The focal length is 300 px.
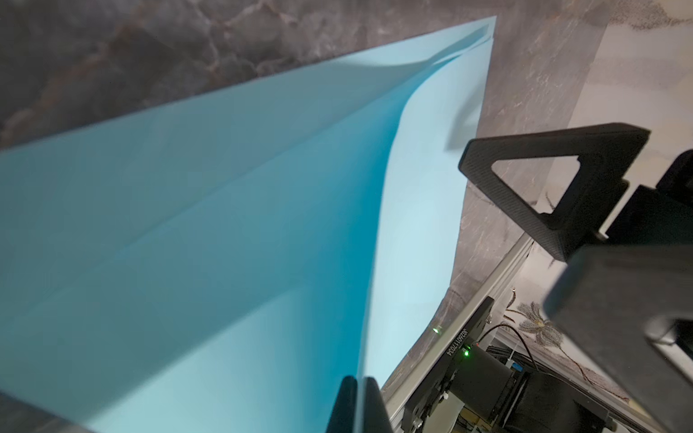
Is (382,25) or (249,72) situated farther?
(382,25)

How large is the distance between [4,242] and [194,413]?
7.1 cm

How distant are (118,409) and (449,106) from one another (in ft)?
0.505

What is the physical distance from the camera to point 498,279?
425 millimetres

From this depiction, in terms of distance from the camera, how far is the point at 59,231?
0.183 ft

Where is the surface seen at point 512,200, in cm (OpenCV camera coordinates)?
(8.3, -0.7, 15.0)

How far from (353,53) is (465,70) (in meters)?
0.075

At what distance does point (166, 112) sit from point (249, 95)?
1.8cm

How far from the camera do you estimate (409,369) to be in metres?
0.281

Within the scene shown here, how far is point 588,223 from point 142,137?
0.186 m

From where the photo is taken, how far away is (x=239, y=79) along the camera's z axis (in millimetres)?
68

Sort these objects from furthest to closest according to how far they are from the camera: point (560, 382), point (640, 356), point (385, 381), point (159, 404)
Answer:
point (560, 382)
point (385, 381)
point (159, 404)
point (640, 356)

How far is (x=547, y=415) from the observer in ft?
0.940

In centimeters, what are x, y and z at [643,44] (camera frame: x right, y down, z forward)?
(37.6, -20.4, 37.8)

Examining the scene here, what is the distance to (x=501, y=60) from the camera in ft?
0.541

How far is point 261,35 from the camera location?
2.70 inches

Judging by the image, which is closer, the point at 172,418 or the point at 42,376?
the point at 42,376

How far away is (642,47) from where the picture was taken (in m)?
0.380

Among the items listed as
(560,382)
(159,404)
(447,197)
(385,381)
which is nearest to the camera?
(159,404)

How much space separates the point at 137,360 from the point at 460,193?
17.8 cm

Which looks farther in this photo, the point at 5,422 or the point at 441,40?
the point at 441,40

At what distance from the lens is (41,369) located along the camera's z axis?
0.062m

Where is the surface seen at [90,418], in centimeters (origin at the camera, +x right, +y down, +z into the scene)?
(-6.1, 4.5, 7.3)
